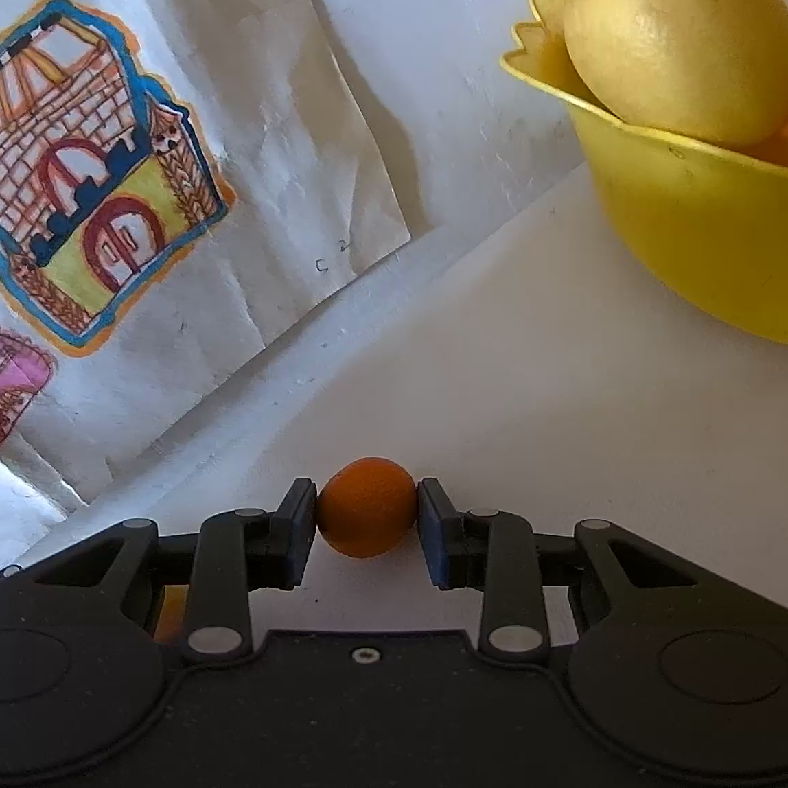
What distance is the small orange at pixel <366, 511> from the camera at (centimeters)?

13.7 centimeters, roughly.

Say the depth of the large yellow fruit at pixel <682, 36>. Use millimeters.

The depth is 68 millimeters.

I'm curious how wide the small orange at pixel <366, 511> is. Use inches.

Close to 1.2 inches.

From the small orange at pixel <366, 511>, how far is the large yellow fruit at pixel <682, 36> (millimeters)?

I get 137 millimeters.

